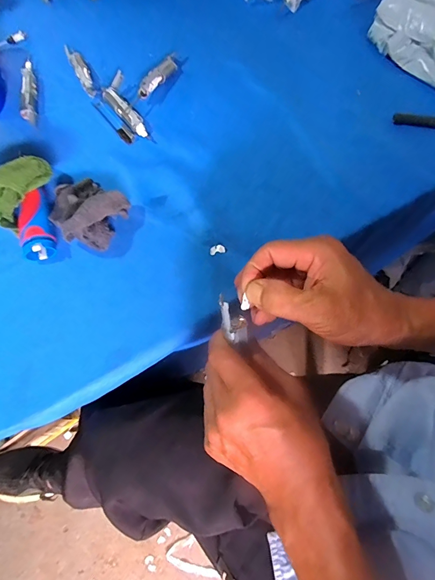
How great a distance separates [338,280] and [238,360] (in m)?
0.097

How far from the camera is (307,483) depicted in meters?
0.249

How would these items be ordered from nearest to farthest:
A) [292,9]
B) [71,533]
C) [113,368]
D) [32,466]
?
[113,368] → [292,9] → [32,466] → [71,533]

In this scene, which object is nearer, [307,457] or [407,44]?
[307,457]

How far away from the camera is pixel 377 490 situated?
29.9 centimetres

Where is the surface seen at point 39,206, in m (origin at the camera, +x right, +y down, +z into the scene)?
(-0.210, -0.098, 0.408)

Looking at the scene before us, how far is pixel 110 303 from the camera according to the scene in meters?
0.386

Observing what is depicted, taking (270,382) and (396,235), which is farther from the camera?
(396,235)

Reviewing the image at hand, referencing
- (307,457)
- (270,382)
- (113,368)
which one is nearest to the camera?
(307,457)

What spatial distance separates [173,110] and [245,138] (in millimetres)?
113

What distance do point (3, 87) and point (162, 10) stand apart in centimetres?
29.4

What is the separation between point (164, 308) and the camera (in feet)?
1.256

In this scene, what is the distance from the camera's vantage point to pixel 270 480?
0.830 ft

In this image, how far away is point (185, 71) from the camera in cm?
51.7

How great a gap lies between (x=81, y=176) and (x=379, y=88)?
0.442 m

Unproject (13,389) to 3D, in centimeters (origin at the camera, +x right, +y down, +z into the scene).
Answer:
(-20.4, 9.9, 34.7)

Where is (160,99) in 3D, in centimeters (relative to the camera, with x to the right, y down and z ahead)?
(-8.1, -27.2, 49.3)

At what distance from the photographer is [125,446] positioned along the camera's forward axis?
12.90 inches

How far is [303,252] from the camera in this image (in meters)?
0.269

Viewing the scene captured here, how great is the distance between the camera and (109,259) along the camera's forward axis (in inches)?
15.77

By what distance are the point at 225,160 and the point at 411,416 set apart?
36.1 centimetres

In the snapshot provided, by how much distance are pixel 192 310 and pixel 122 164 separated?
220 millimetres

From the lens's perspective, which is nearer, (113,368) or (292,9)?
(113,368)
